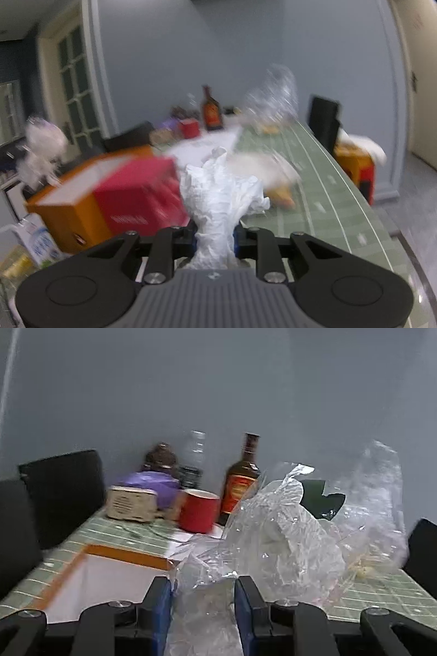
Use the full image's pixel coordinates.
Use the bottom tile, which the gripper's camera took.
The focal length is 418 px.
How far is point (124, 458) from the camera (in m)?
1.231
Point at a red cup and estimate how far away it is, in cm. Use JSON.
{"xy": [199, 510], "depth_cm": 96.0}
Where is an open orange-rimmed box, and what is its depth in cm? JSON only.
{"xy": [94, 562], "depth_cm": 45.8}
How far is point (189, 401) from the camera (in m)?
1.202
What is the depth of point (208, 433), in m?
1.216
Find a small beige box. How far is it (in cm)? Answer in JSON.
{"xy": [132, 503], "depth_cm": 95.2}
